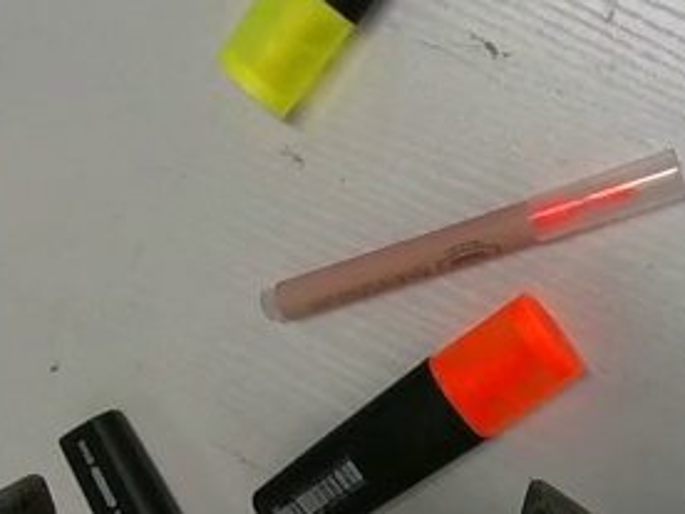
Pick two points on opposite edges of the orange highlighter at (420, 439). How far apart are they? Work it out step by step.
True size ≈ 2.5 cm
Endpoints: (388, 391), (440, 467)
Size in the image = √((440 − 388)² + (467 − 391)²) = 92 px
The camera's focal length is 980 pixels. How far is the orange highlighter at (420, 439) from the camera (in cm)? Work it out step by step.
Distance = focal length × true size / size in the image = 980 × 2.5 / 92 = 26.6 cm
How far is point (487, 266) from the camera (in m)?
0.266
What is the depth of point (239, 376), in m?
0.300
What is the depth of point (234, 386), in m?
0.301
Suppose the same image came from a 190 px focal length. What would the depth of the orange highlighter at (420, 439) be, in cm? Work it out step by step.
Distance = focal length × true size / size in the image = 190 × 2.5 / 92 = 5.2 cm
